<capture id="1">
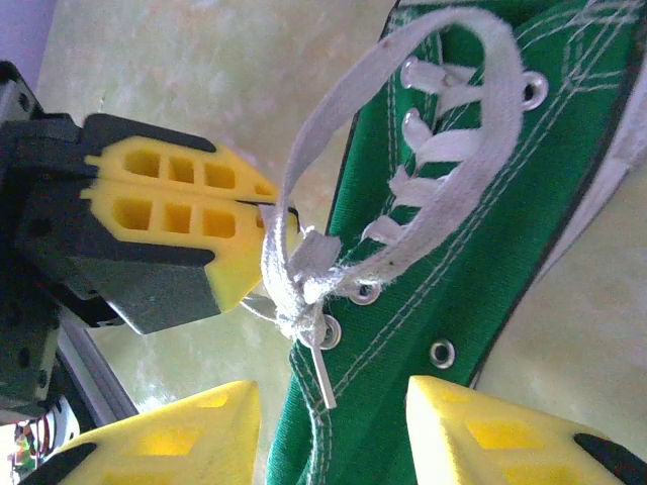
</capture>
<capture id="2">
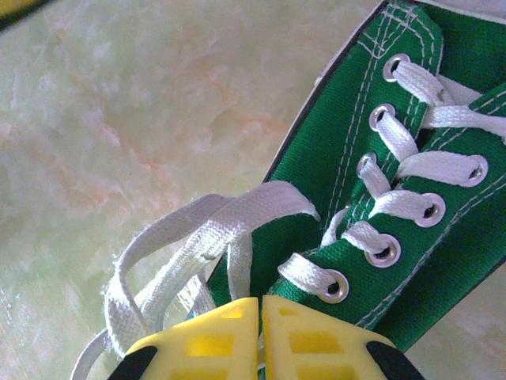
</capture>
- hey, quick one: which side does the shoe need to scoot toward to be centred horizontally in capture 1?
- left
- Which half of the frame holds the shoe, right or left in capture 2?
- right
